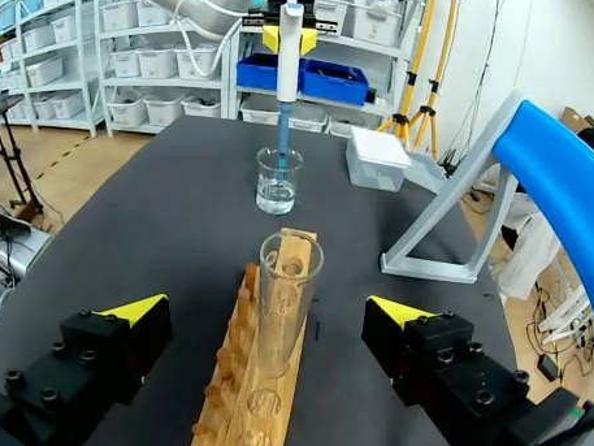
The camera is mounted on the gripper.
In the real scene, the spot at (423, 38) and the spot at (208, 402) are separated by 5.8 ft, point to point.
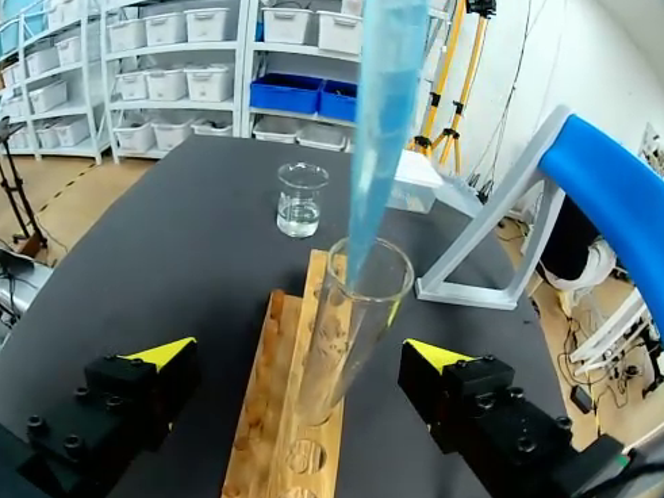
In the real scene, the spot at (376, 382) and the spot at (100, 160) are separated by 8.9 ft, point to point.
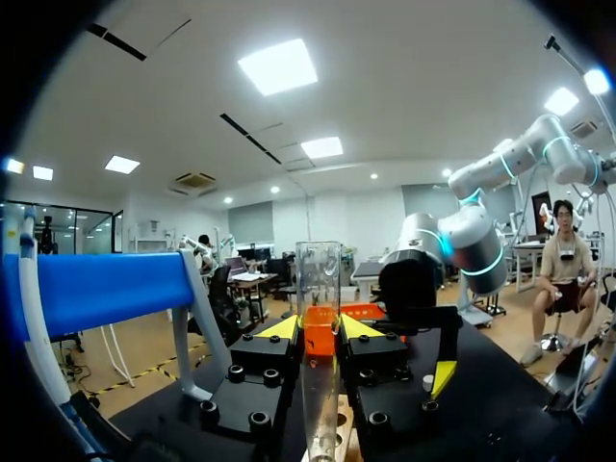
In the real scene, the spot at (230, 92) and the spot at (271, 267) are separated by 11.2 ft, point to point.
